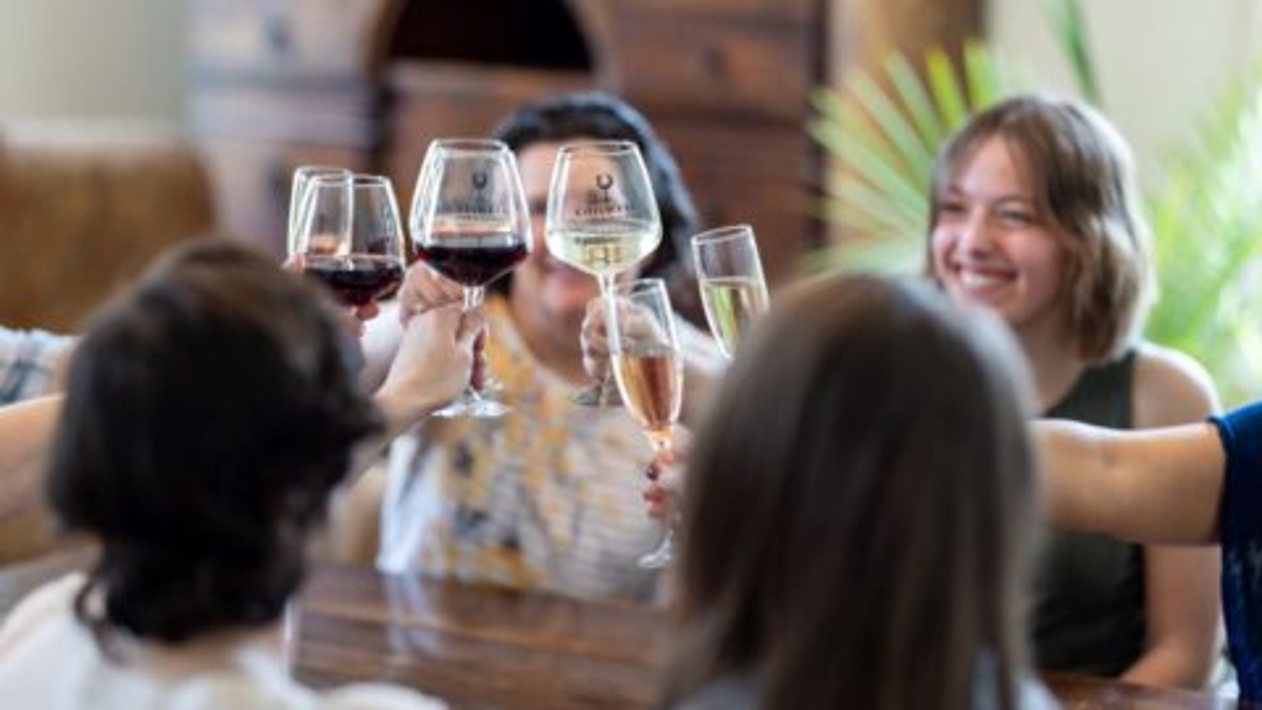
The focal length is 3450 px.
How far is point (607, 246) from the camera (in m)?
2.59
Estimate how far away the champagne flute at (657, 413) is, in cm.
250.7
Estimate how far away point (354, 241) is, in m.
2.56
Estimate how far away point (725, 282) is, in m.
2.56
